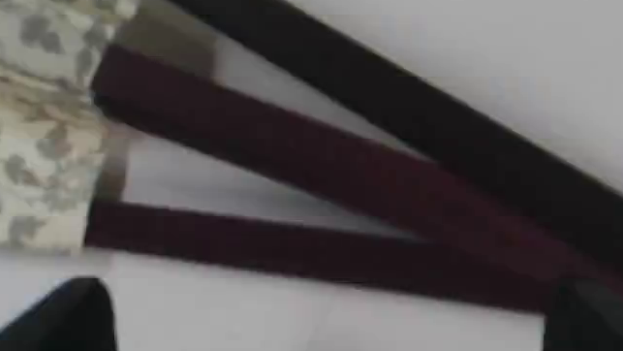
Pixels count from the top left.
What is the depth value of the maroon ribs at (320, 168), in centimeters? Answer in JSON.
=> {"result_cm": 15.3}
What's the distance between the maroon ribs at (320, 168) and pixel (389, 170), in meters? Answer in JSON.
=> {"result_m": 0.012}
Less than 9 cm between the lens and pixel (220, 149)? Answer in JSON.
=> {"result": false}
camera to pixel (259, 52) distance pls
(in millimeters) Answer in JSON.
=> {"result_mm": 152}
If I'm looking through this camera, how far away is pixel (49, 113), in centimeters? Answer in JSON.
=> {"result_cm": 16.6}
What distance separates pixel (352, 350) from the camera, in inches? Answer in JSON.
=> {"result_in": 6.7}
